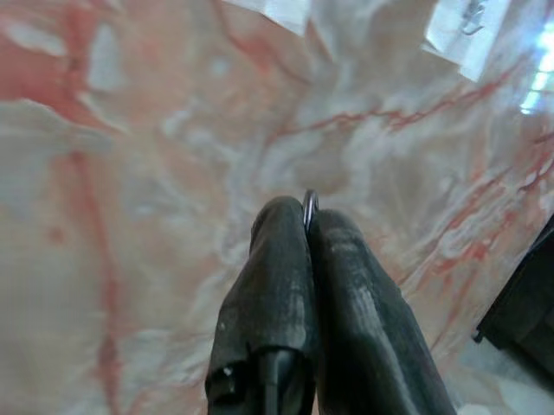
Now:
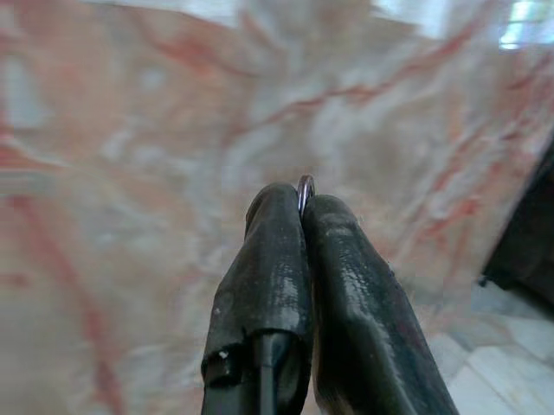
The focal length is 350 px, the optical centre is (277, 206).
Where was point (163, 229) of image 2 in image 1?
[196, 213]
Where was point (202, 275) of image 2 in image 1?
[221, 266]
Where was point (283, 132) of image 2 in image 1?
[322, 141]
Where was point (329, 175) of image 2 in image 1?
[356, 191]
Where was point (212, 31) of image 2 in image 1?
[280, 34]
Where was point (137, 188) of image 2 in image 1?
[182, 168]
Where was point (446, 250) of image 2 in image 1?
[450, 291]
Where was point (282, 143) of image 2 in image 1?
[320, 151]
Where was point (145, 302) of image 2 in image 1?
[164, 283]
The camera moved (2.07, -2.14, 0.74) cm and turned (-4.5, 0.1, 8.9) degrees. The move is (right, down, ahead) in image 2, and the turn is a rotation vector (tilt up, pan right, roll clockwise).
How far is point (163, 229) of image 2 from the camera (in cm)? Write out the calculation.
Same point in image 1: (196, 213)
Lens distortion: small
Corrected for the turn = (196, 213) rotated by (4.5, -0.1, -8.9) degrees = (195, 198)
Shift in x = 195 − 163 = 32 px
Pixels from centre = 195 − 277 = -82 px
Depth = (focal length × move right − pixels from centre × move ahead) ÷ shift = (350 × 2.07 − (-82) × 0.74) ÷ 32 = (724.5 − (-60.68)) ÷ 32 = 785.18 ÷ 32 = 24.5 cm
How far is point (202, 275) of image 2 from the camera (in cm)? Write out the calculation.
Same point in image 1: (221, 266)
Lens distortion: small
Corrected for the turn = (221, 266) rotated by (4.5, -0.1, -8.9) degrees = (229, 246)
Shift in y = 246 − 275 = -29 px
Pixels from centre = 246 − 206 = 40 px
Depth = (focal length × move down − pixels from centre × move ahead) ÷ shift = (350 × (-2.14) − 40 × 0.74) ÷ (-29) = (-749 − 29.6) ÷ (-29) = -778.6 ÷ (-29) = 26.8 cm
